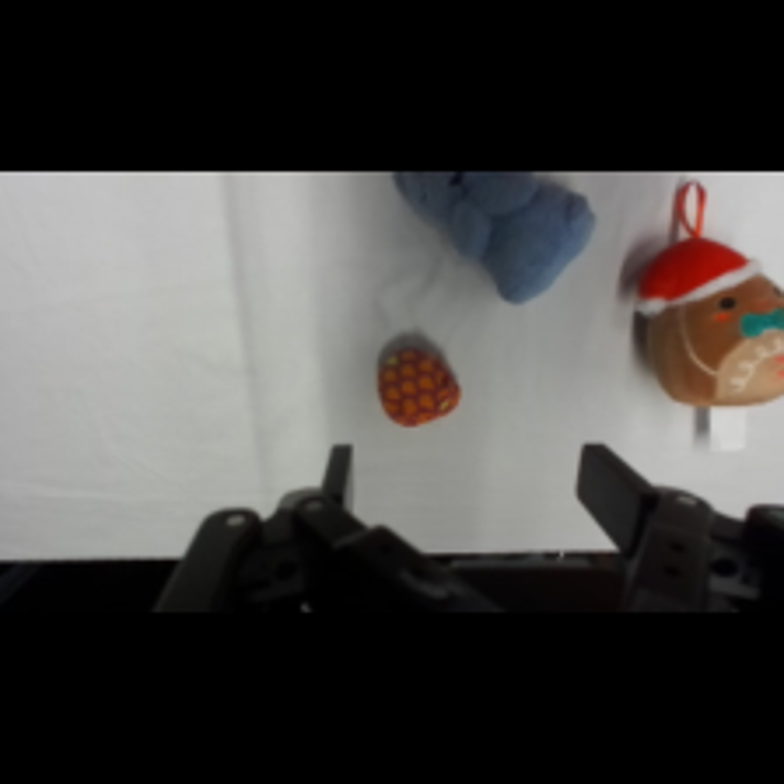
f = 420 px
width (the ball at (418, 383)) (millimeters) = 63
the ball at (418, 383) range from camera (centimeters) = 34
